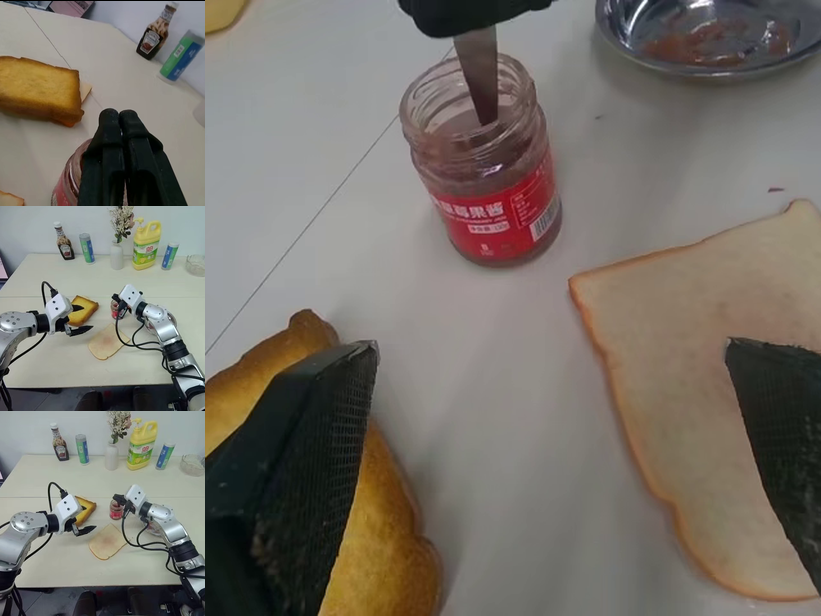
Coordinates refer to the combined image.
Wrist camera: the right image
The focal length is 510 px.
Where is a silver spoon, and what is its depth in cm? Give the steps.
Position in the image: (480, 80)
Edges: (465, 78), (498, 75)
Size in the image = sqrt((498 - 465)^2 + (78 - 75)^2) = 33 px
Real size: about 1.2 cm
Distance from the camera = focal length * real size / size in the image = 510 * 1.2 / 33 = 18.5 cm
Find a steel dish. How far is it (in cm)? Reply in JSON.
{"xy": [730, 32], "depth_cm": 29.4}
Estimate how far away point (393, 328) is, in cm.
24.9
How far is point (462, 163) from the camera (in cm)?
19.3
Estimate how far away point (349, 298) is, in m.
0.266
